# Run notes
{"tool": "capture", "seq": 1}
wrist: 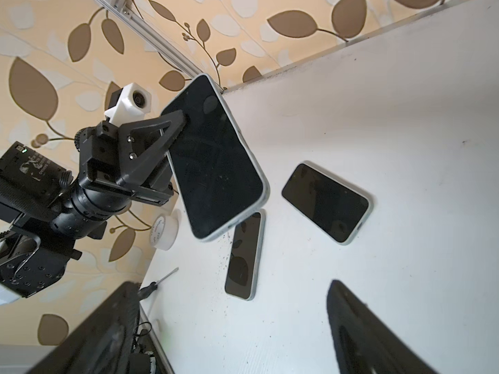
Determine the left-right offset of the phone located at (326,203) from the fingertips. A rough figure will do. Right by 0.15 m.
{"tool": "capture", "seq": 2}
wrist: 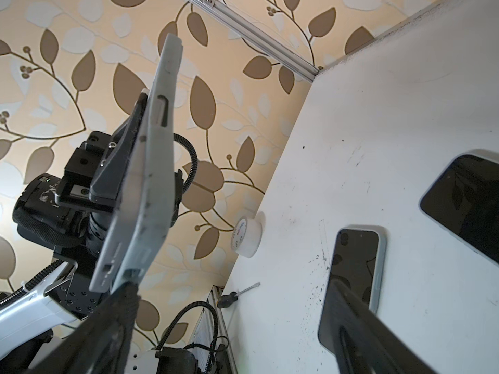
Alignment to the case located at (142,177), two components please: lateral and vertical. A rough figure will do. Left by 0.03 m, then up by 0.05 m.
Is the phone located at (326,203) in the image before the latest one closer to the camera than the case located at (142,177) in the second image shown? No.
